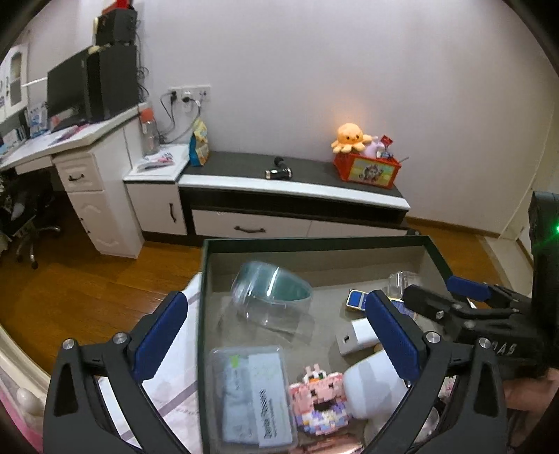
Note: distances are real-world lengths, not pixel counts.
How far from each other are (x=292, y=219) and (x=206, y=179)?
1.464ft

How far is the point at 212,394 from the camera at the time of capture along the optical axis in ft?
0.379

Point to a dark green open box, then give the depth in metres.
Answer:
[314,241], 0.212 metres

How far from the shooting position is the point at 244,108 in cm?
100.1

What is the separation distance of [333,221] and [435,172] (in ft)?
3.328

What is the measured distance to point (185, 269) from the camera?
1.042 metres

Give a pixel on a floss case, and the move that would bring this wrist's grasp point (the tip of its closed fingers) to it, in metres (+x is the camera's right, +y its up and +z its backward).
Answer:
(252, 394), offset (-0.015, -0.082, 0.011)

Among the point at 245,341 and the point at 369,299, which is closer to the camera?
the point at 369,299

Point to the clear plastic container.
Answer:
(270,297)

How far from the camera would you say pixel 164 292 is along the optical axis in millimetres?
925

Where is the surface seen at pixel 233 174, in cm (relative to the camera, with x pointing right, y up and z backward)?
(-19.4, 26.2, -98.2)

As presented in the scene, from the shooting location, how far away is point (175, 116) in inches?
38.81

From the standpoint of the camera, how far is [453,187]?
4.258ft

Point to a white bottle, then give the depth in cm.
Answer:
(370, 388), 10.6 cm

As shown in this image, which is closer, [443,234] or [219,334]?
[219,334]

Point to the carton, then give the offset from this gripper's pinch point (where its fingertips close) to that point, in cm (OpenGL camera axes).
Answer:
[356,300], offset (8.6, -3.9, -7.6)

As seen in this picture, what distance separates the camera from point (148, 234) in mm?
1096

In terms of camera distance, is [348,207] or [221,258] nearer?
[221,258]

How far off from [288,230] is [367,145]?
60.2 cm

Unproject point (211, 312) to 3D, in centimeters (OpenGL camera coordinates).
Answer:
(-5.7, -7.6, -18.3)

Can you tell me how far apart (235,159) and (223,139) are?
15.5cm

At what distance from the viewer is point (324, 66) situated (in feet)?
2.756
